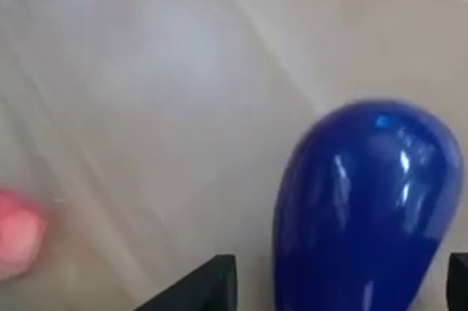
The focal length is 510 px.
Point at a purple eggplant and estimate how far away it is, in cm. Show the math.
Position in the image: (362, 250)
Opposite edges: (272, 252), (417, 291)
Apparent span = sqrt((417 - 272)^2 + (291 - 252)^2) = 150 px
Actual span: about 2.8 cm
Distance from the camera = focal length * actual span / apparent span = 510 * 2.8 / 150 = 9.5 cm
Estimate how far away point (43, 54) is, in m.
0.136
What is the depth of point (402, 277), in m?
0.094
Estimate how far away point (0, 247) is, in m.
0.117
